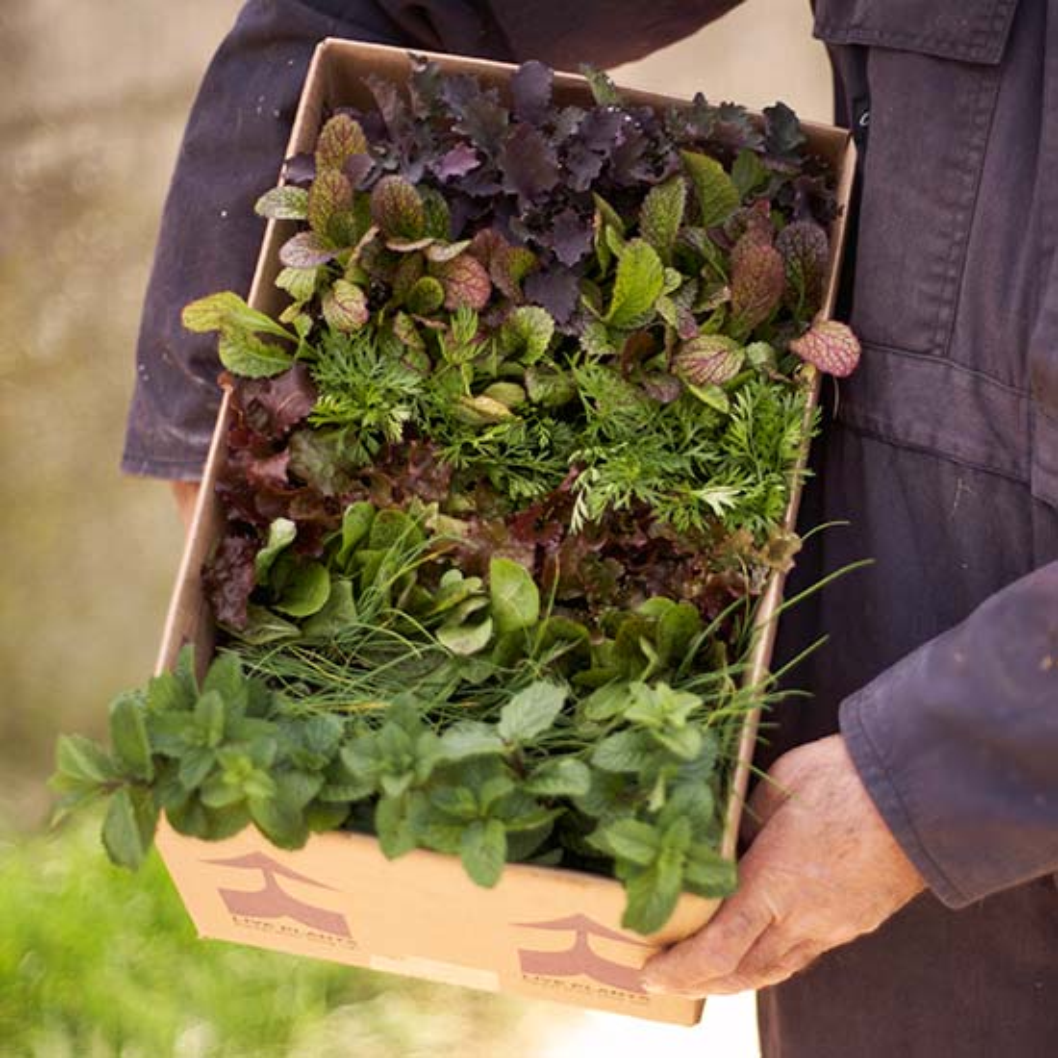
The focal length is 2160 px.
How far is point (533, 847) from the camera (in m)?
0.988
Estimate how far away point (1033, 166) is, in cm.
103.4
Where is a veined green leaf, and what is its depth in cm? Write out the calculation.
Pixel: (229, 316)
Edges: (183, 310), (289, 333)
Span in the image = sqrt((289 - 183)^2 + (333 - 310)^2) = 108 px
Actual span ≈ 5.5 cm
Depth = focal length * actual span / span in the image = 2160 * 5.5 / 108 = 110.0 cm
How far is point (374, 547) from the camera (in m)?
1.096
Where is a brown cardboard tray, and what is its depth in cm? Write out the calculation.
Pixel: (435, 887)
Edges: (428, 56), (435, 980)
Span in the image = sqrt((435 - 428)^2 + (980 - 56)^2) = 924 px
Actual span ≈ 45.5 cm
Depth = focal length * actual span / span in the image = 2160 * 45.5 / 924 = 106.4 cm
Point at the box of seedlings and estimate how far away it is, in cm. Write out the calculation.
Pixel: (487, 526)
Edges: (372, 964), (603, 79)
Span in the image = sqrt((603 - 372)^2 + (964 - 79)^2) = 915 px
Actual span ≈ 46.2 cm
Depth = focal length * actual span / span in the image = 2160 * 46.2 / 915 = 109.1 cm
